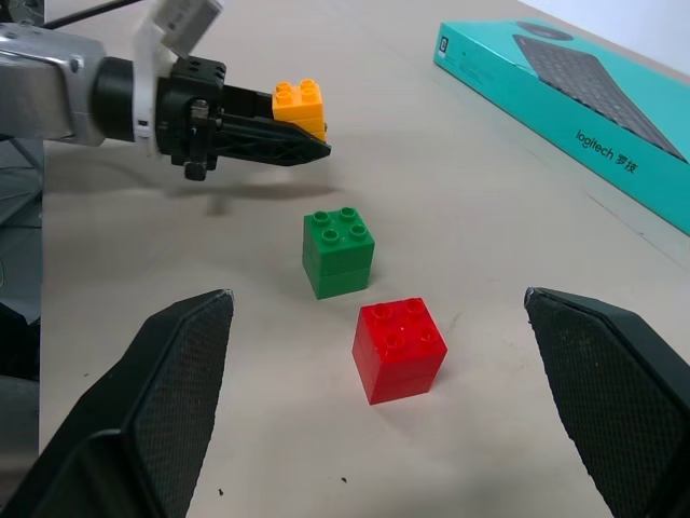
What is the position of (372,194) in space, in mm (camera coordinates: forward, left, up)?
(309, -23, 44)

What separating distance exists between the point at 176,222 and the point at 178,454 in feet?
0.730

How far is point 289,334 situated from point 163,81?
0.503 feet

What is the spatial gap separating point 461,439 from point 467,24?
1.537 feet

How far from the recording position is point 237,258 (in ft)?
0.830

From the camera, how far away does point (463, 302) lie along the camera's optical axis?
24.5 cm

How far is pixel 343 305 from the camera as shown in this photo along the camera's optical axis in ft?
0.776

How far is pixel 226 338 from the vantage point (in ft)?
0.311

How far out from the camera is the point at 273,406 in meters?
0.192

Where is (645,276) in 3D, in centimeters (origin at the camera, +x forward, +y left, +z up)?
(27.6, -19.8, -1.3)

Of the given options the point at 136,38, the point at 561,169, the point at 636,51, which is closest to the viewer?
the point at 136,38

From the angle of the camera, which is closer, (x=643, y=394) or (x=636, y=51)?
(x=643, y=394)

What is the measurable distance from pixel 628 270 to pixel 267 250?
0.234m

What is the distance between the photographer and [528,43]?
46.1 centimetres

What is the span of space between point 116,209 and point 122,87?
0.077 m

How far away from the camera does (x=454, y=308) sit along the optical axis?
0.793 feet

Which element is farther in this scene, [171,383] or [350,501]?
[350,501]

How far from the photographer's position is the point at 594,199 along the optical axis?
1.106 ft

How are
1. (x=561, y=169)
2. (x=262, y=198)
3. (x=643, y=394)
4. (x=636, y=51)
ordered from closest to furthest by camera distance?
(x=643, y=394)
(x=262, y=198)
(x=561, y=169)
(x=636, y=51)

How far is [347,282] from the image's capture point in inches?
9.22

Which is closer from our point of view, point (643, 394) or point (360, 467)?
point (643, 394)

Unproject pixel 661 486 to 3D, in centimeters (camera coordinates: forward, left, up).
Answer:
(6.1, -4.6, -3.3)

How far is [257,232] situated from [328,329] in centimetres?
8.4
